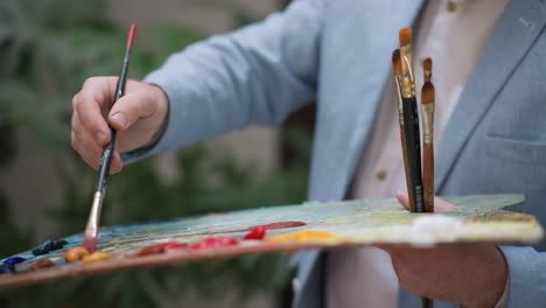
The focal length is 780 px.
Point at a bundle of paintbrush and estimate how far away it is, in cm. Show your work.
Position in the image: (411, 124)
Opposite edges: (406, 28), (422, 210)
Apparent size = sqrt((422 - 406)**2 + (210 - 28)**2) = 183 px
Actual size ~ 19.7 cm
Depth = focal length * actual size / apparent size = 780 * 19.7 / 183 = 84.0 cm
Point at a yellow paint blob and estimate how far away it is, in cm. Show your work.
Position in the image: (303, 237)
Opposite edges: (267, 239), (335, 236)
Apparent size = sqrt((335 - 267)**2 + (239 - 236)**2) = 68 px
Actual size ~ 6.2 cm
Depth = focal length * actual size / apparent size = 780 * 6.2 / 68 = 71.1 cm
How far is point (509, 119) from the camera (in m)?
0.98
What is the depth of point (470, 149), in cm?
102.5
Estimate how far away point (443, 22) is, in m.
1.14
